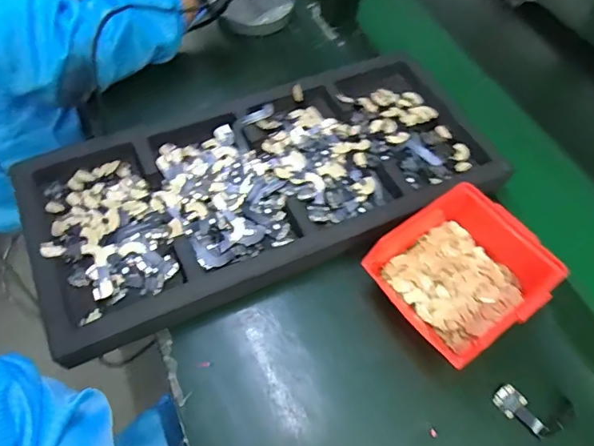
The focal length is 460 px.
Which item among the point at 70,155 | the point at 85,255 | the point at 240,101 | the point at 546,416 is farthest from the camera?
the point at 240,101

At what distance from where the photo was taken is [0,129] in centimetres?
64.5

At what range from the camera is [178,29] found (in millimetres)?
557

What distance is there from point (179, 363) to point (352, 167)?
0.268m

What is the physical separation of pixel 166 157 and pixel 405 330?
12.12 inches

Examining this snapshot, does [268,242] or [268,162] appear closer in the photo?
[268,242]

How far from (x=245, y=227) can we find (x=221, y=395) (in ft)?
0.523

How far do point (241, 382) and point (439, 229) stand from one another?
9.63 inches

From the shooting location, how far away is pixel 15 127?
653 mm

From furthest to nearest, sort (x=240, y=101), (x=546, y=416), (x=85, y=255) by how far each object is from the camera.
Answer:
(x=240, y=101)
(x=85, y=255)
(x=546, y=416)

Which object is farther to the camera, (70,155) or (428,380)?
(70,155)

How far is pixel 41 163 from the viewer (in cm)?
47.1

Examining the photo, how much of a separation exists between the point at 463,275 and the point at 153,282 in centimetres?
29.5

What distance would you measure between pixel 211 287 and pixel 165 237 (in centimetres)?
8.2

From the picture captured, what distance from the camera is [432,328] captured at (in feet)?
1.368

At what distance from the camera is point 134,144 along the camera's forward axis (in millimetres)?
498

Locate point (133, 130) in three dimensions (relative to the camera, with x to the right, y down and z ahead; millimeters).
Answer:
(-178, -101, 499)

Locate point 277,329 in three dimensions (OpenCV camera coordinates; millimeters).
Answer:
(-18, 98, 425)

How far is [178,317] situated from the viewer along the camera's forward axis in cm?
41.0

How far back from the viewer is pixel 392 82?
58.8 cm

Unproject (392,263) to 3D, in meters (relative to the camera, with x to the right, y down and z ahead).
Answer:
(0.093, 0.040, 0.447)

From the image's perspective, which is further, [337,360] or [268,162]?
[268,162]

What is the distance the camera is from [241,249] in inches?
17.62
